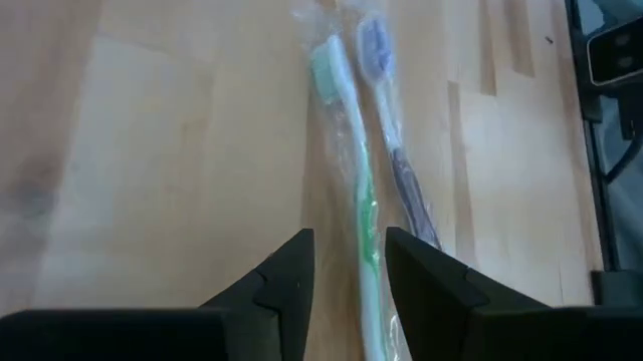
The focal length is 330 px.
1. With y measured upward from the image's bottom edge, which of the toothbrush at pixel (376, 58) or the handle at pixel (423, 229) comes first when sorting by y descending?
The toothbrush.
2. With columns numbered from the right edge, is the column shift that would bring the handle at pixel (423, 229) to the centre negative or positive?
Positive.
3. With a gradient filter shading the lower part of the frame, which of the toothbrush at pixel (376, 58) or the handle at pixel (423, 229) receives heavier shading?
The handle.
